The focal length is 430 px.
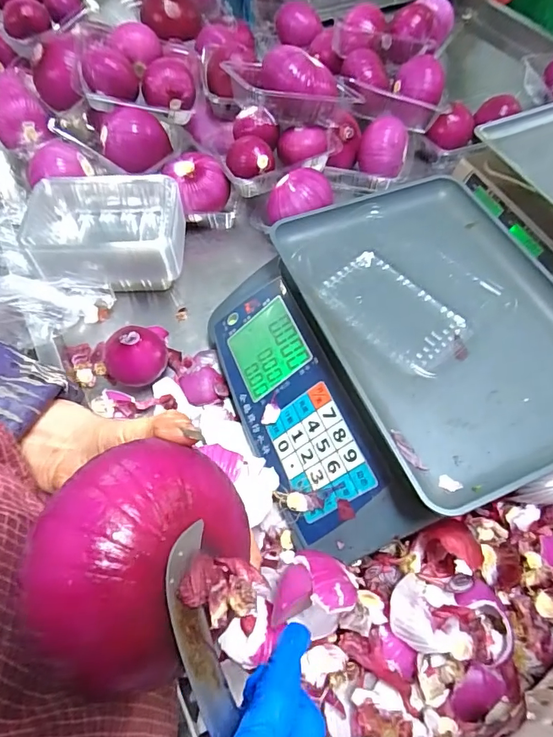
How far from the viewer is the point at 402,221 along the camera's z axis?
0.502 meters

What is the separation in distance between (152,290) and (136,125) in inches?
8.69

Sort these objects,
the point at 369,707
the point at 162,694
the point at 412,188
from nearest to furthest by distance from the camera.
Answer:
1. the point at 162,694
2. the point at 369,707
3. the point at 412,188

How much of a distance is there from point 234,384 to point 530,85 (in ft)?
2.817

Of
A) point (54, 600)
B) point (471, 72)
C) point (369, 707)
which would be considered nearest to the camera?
point (54, 600)

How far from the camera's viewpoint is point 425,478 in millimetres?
349

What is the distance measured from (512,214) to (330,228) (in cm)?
27.9

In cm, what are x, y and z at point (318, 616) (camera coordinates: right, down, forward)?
(3.6, 21.4, 37.5)

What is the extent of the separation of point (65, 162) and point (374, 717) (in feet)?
2.386

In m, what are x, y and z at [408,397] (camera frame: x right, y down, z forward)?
(0.118, 0.026, 0.388)

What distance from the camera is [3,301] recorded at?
0.497m

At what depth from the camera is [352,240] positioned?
19.18 inches

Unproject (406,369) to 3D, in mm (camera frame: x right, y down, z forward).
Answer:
(120, 1, 399)

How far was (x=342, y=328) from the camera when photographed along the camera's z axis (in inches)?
16.61

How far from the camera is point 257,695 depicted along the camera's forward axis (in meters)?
0.194

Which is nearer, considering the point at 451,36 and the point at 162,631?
the point at 162,631

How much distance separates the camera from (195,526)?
186 millimetres

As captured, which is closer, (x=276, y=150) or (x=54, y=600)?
(x=54, y=600)

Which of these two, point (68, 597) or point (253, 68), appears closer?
point (68, 597)

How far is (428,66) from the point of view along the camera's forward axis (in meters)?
0.635

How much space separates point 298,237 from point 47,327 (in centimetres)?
31.1

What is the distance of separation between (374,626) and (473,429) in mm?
181

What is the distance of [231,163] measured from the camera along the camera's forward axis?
1.956 feet
